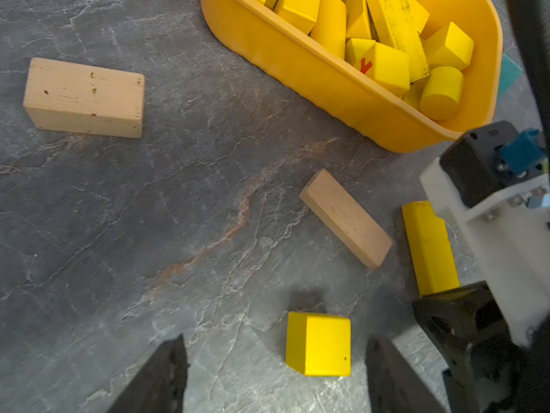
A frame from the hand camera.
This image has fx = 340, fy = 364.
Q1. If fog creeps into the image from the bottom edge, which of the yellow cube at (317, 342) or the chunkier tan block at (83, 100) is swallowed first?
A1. the yellow cube

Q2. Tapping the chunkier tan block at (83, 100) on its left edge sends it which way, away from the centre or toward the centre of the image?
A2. toward the centre

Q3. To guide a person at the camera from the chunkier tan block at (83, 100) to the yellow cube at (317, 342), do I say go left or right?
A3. right

